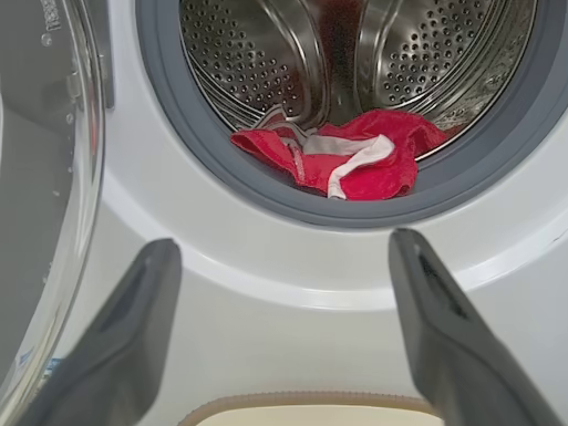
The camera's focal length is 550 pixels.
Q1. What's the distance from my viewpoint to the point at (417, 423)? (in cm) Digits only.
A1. 50.2

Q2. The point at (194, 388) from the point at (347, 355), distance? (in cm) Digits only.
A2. 14.5

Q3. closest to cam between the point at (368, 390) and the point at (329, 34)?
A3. point at (368, 390)

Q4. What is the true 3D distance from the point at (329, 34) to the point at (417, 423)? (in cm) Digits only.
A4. 44.9

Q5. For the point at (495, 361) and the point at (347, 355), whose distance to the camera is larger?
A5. point at (347, 355)

